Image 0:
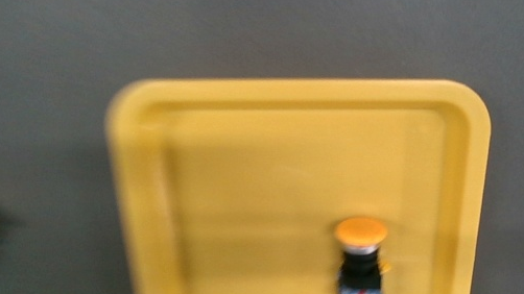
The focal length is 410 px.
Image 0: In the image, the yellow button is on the right.
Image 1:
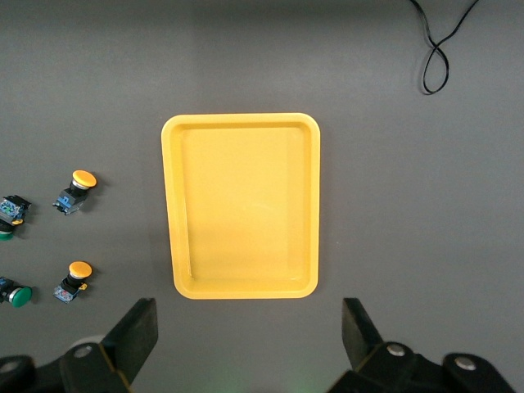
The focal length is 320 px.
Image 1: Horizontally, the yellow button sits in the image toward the left.
